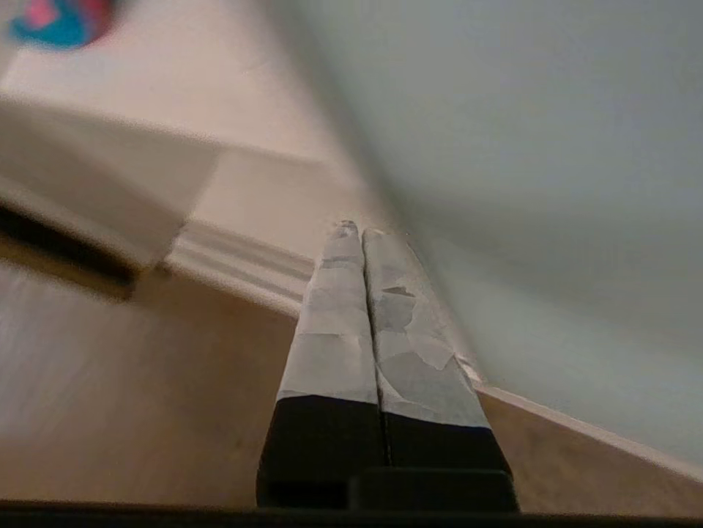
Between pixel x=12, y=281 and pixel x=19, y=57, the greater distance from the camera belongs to pixel x=12, y=281.
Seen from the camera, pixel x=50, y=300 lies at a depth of 120 cm.
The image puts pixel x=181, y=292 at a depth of 108 cm.
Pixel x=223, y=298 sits 105 cm from the camera.
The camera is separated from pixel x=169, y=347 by 105 cm.
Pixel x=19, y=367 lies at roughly 116 cm from the camera.
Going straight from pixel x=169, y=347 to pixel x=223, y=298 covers 17 cm.
